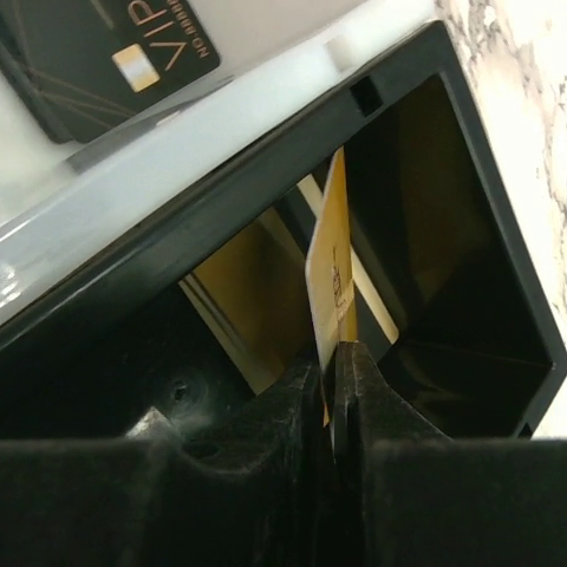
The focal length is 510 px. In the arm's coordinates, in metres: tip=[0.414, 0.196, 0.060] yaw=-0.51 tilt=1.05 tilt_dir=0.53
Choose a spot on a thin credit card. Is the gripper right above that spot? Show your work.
Thin credit card: at (93, 58)
Where the gripper would land: (266, 337)
Gap right in the image ≈ -0.053 m
Gap up in the image ≈ 0.081 m
Image right, in the arm's axes = (cos(yaw), sin(yaw)) = (cos(-0.51), sin(-0.51)) = (0.873, -0.488)
Image up, in the arm's axes = (-sin(yaw), cos(yaw)) = (0.488, 0.873)
Move = gap right × image right + gap up × image up = -0.053 × (0.873, -0.488) + 0.081 × (0.488, 0.873) = (-0.007, 0.097) m
Goal = tip + move = (0.414, 0.196) + (-0.007, 0.097) = (0.407, 0.293) m
Length of the move = √((-0.007)² + 0.097²) = 0.097 m
Lined up (within 0.02 m)? 0.097 ≥ 0.02, so no
